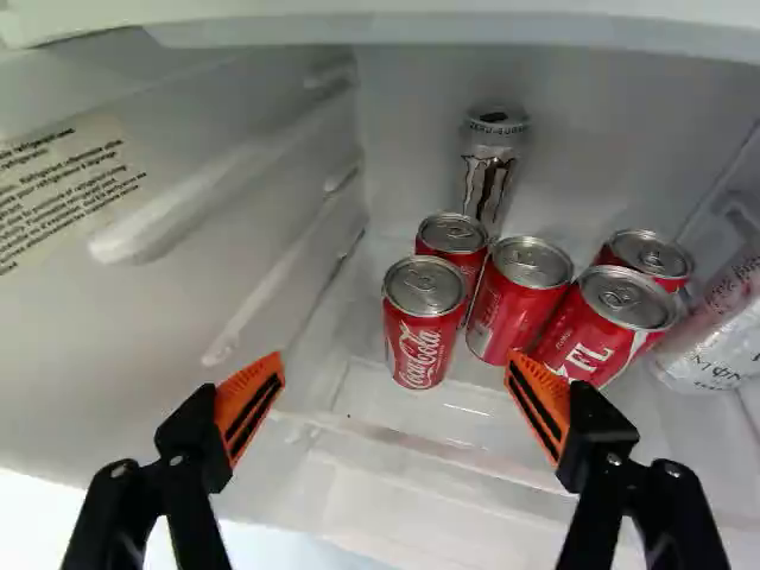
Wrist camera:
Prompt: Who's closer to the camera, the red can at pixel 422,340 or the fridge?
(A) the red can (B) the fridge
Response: A

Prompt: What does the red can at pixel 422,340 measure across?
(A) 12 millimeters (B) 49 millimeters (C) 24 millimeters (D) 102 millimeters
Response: B

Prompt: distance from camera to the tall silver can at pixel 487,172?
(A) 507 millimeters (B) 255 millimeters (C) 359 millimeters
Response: B

